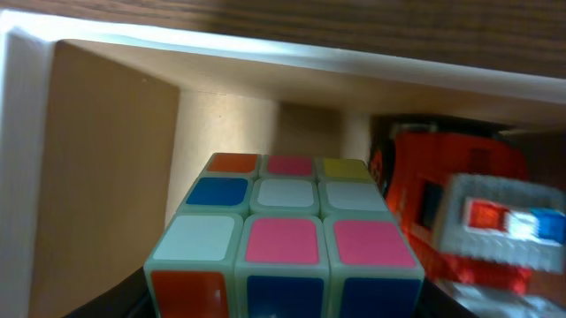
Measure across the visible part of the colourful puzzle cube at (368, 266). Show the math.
True size ≈ 1.9 cm
Opposite edges: (331, 266), (421, 266)
Size in pixels = 421 - 331 = 90 px
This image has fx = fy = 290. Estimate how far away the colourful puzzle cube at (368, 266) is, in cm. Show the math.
Depth = focal length × true size / size in pixels = 290 × 1.9 / 90 = 6.1 cm
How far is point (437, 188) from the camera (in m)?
0.104
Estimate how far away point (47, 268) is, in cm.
9.1
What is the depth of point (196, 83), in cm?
13.7
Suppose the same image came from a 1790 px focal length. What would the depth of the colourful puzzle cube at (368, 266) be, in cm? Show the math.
Depth = focal length × true size / size in pixels = 1790 × 1.9 / 90 = 37.8 cm
